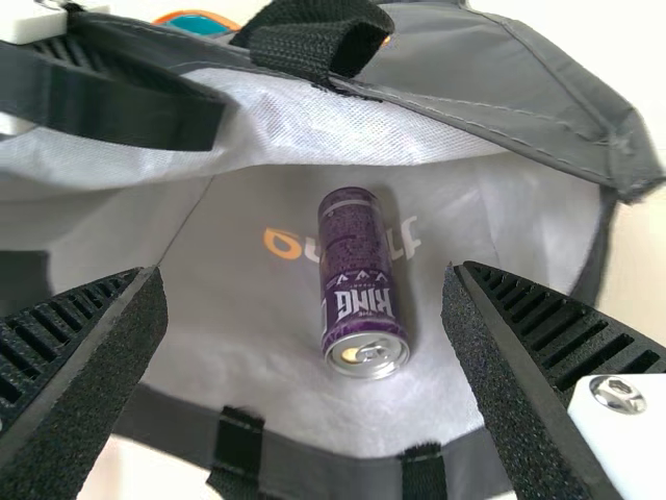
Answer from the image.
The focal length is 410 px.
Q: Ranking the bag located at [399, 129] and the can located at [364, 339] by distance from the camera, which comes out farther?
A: The can
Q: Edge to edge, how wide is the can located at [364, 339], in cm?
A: 5.0 centimetres
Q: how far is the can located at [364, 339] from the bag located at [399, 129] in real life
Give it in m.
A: 0.145 metres
